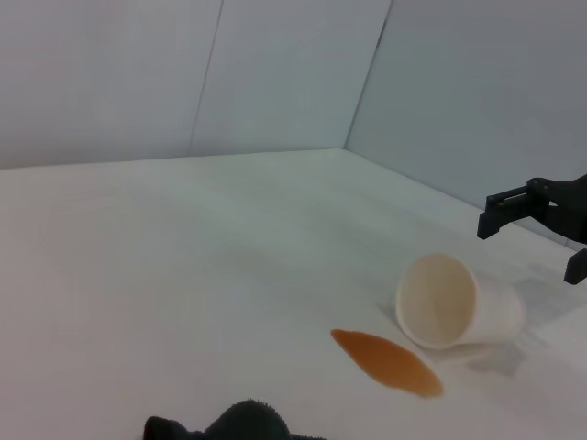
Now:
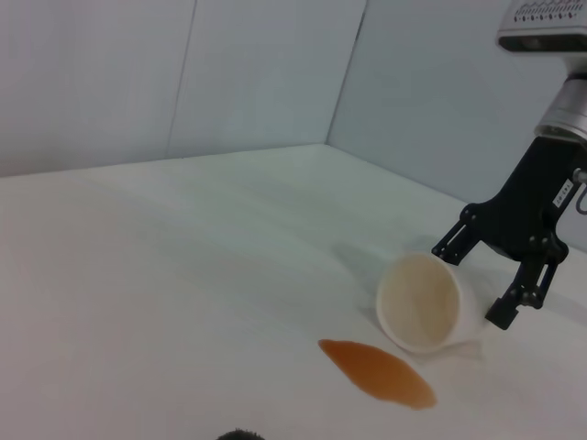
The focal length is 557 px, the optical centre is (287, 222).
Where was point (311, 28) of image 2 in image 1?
[333, 34]
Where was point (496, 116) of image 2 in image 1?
[515, 125]
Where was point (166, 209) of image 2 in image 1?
[187, 201]
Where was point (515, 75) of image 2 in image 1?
[535, 85]
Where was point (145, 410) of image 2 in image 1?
[162, 381]
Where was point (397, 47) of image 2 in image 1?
[418, 55]
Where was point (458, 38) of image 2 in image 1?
[479, 47]
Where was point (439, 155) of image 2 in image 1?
[457, 162]
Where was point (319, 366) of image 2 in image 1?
[330, 352]
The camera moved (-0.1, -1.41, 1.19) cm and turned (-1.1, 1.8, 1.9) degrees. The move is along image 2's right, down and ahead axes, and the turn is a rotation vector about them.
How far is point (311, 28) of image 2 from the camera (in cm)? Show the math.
Match in image 1: (333, 34)
Lens distortion: small
With the camera's turn undone = (333, 34) rotated by (1.1, -1.8, -1.9) degrees = (309, 21)
Parallax in y = 21 − 28 = -7 px, too small to triangulate
Depth by eye ≈ 78.8 cm
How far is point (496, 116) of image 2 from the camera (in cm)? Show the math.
Match in image 1: (515, 125)
Lens distortion: small
With the camera's turn undone = (515, 125) rotated by (1.1, -1.8, -1.9) degrees = (492, 108)
Parallax in y = 108 − 116 = -8 px, too small to triangulate
Depth by eye ≈ 82.1 cm
